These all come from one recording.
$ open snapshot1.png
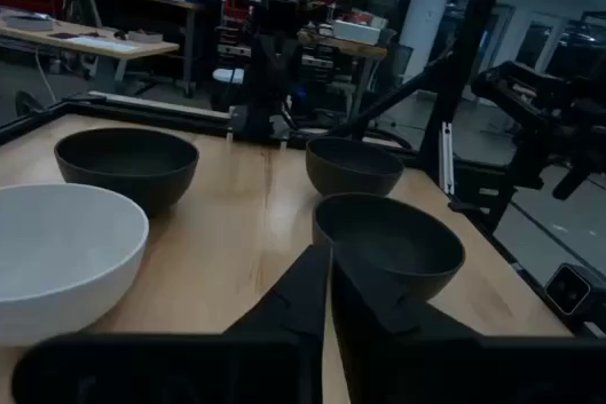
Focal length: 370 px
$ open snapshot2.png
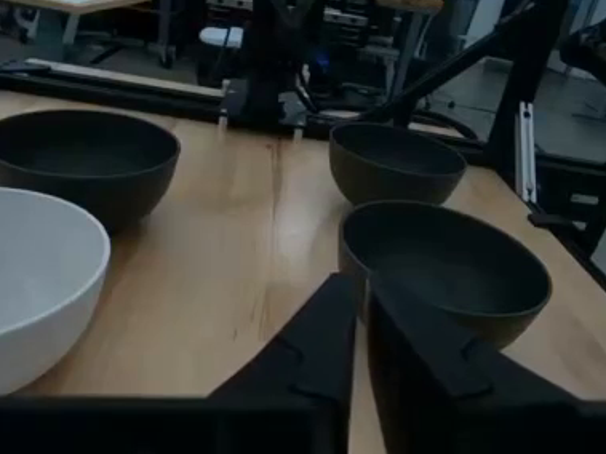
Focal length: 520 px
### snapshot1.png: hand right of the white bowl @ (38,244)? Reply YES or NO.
YES.

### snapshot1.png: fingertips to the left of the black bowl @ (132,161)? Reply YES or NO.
NO.

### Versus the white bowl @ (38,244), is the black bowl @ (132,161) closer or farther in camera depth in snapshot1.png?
Farther.

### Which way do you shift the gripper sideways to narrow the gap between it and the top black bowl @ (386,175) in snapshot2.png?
Right.

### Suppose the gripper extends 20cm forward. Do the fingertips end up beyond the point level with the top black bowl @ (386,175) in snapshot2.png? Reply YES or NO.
NO.

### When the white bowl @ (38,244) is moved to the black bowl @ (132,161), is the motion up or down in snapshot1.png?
Up.

